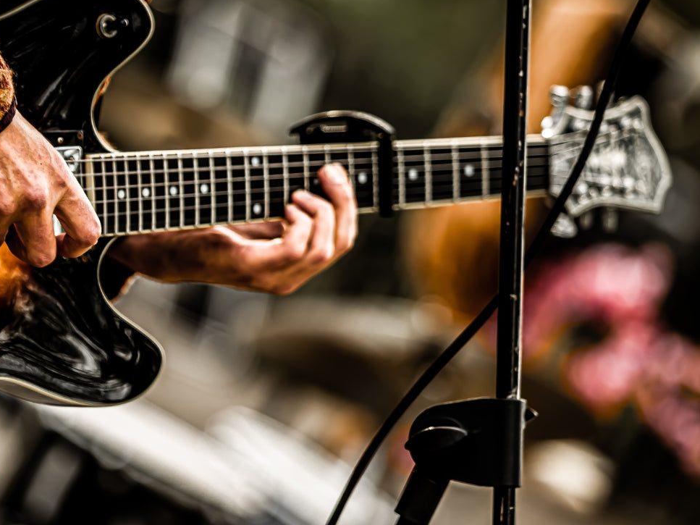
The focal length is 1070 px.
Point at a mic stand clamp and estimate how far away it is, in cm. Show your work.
Pixel: (462, 451)
Opposite edges: (394, 508), (525, 403)
Span in the image = √((525 − 394)² + (508 − 403)²) = 168 px
Actual span ≈ 12.0 cm
Distance from the camera = focal length × actual span ÷ span in the image = 1070 × 12.0 ÷ 168 = 76.4 cm
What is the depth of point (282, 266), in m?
1.141
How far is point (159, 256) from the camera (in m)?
1.139
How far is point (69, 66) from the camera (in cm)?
94.5
